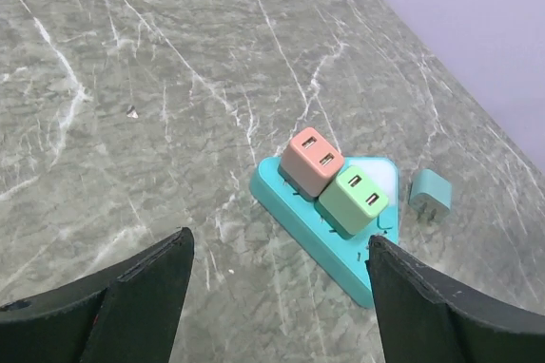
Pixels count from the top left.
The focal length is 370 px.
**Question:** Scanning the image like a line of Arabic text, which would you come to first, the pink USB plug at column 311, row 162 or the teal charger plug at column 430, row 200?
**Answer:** The teal charger plug

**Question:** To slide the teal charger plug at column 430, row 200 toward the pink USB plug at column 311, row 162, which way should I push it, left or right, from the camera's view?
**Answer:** Left

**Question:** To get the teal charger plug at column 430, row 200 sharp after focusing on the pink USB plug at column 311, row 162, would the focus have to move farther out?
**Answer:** Yes

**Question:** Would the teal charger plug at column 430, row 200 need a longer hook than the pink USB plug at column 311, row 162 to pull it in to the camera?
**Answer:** Yes

